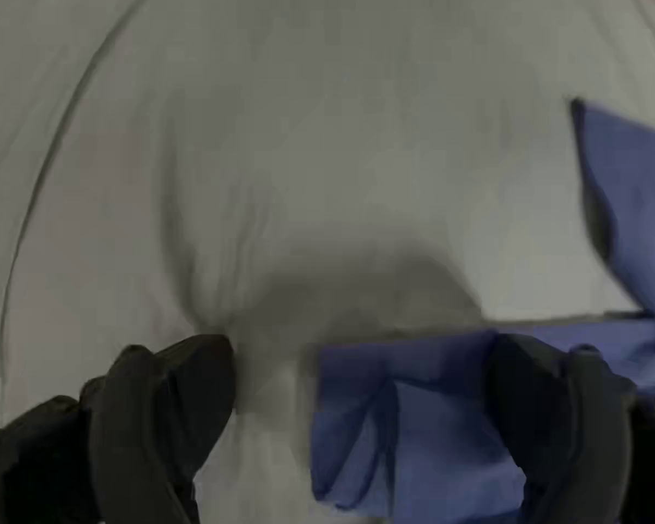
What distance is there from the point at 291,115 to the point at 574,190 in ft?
0.428

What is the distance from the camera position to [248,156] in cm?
10.0

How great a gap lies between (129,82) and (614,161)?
24.2 centimetres

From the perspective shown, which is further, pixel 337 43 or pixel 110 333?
pixel 337 43

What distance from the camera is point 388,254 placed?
10.0 centimetres

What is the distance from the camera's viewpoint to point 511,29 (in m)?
0.121

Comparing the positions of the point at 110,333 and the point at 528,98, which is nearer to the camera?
the point at 110,333

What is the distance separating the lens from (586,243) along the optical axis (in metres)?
0.108

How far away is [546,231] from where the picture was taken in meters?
0.106

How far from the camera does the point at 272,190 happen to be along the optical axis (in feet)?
0.325

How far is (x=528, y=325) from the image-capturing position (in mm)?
101

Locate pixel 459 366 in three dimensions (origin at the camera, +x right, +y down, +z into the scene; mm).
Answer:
(42, 36, 94)

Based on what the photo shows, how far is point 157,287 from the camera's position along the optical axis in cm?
9.2

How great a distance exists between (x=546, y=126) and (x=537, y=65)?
0.145 ft

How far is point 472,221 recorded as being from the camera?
4.08 inches

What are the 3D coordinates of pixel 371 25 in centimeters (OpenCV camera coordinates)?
(1.8, -10.7, 11.2)

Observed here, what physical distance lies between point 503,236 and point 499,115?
57 millimetres

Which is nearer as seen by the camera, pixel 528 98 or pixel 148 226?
pixel 148 226

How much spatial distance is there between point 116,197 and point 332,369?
93mm

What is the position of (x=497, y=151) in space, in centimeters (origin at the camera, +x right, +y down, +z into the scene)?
(7.0, -4.4, 10.9)

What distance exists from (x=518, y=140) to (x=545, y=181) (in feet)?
0.072
